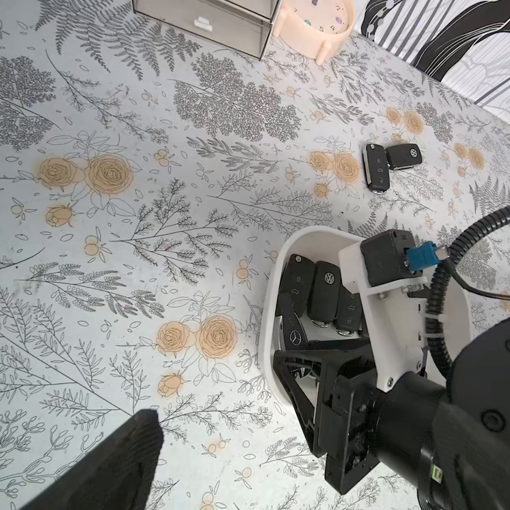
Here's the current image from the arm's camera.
Measured sideways from the fingers, the position of the car key near (326, 285) is 3.9 centimeters to the right.
The along-axis distance from the fingertips to the car key near (326, 285) works out to 21.5 centimeters.
